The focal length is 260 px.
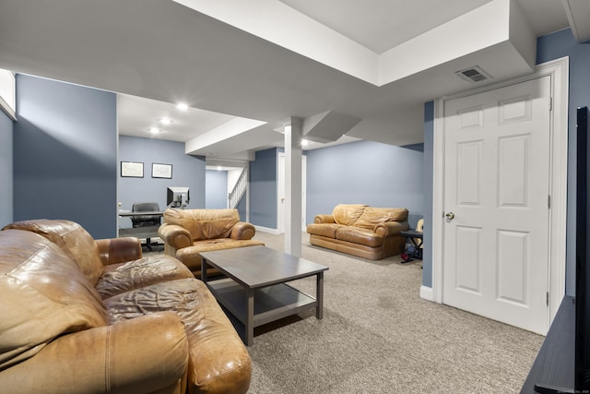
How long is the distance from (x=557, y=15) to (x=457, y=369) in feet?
8.34

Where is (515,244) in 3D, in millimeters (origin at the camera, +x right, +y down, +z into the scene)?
(1877, 408, 2246)

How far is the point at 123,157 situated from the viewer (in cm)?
606

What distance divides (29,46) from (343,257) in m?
4.38

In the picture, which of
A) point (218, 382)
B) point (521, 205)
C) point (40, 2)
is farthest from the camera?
point (521, 205)

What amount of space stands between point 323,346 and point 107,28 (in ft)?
8.26

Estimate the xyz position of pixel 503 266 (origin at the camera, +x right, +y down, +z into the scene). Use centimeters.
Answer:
(183, 61, 231)

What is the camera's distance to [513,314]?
88.7 inches

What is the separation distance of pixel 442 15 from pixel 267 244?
497 cm

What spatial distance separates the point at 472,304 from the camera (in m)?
2.48

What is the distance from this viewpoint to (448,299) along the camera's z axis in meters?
2.64

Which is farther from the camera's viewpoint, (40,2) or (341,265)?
(341,265)

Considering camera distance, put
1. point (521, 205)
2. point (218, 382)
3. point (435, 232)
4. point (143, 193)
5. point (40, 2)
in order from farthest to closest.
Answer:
point (143, 193), point (435, 232), point (521, 205), point (40, 2), point (218, 382)

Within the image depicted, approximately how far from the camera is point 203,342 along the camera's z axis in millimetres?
1153

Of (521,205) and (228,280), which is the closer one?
(521,205)

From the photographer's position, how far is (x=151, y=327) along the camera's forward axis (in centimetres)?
90

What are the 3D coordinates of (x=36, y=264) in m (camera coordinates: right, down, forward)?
(-1.00, 0.26, 1.02)

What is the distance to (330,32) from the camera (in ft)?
6.74

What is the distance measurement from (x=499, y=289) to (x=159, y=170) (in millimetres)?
6762

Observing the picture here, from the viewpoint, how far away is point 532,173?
2.16 m

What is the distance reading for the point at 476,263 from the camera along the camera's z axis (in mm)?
2475

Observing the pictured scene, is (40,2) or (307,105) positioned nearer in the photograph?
(40,2)

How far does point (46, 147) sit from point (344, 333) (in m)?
3.95
